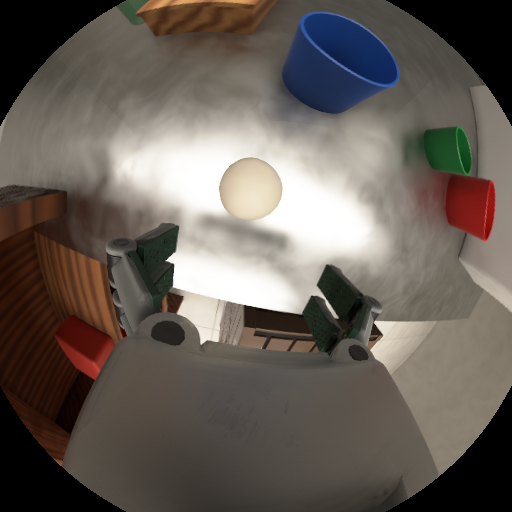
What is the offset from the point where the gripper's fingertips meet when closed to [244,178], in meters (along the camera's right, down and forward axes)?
(-0.003, -0.075, -0.003)

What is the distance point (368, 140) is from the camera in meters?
0.146

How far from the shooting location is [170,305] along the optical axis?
1179 mm

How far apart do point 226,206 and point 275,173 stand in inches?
2.02

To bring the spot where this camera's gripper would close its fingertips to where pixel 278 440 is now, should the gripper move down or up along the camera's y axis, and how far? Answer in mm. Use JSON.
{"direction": "down", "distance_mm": 16}

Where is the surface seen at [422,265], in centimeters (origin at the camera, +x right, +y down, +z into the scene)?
(32.3, 1.8, 22.4)

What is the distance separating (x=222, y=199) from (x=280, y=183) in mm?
52

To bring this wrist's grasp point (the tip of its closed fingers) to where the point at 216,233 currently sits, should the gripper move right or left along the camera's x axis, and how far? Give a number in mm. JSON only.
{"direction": "left", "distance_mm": 37}

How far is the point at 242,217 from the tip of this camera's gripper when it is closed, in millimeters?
51

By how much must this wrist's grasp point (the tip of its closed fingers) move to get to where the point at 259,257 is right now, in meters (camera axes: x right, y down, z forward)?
(0.010, -0.013, 0.068)

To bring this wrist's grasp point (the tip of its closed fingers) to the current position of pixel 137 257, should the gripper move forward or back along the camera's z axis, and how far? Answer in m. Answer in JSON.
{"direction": "back", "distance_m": 0.069}

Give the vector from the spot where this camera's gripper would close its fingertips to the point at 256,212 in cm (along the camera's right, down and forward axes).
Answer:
(0.6, -5.1, 1.1)

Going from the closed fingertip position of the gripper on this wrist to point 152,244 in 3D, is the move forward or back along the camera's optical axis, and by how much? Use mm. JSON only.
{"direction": "back", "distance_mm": 52}

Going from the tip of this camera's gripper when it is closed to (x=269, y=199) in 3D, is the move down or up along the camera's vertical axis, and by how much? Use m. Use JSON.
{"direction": "up", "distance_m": 0.061}

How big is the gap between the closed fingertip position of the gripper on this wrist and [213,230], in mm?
79

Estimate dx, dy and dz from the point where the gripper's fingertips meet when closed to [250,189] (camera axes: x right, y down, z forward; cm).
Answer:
(0.2, -6.6, -0.2)

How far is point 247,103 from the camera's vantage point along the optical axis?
0.424ft

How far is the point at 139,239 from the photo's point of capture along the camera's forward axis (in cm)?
7.3

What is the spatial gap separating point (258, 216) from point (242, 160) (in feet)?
0.169

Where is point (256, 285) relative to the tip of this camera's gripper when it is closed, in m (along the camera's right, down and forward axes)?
(0.007, 0.021, 0.083)
